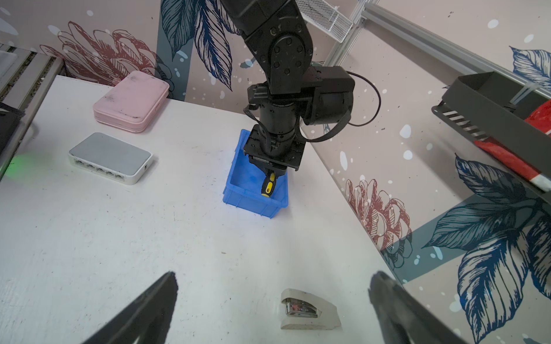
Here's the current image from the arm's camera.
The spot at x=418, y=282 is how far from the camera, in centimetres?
49.9 centimetres from the camera.
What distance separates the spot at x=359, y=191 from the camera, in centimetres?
Around 63.9 centimetres.
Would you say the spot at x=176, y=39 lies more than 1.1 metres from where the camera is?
Nope
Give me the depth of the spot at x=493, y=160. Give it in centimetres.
Roughly 40.9 centimetres.
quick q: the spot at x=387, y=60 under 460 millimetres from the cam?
Nope
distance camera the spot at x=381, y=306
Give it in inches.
Somewhere near 3.4 inches.
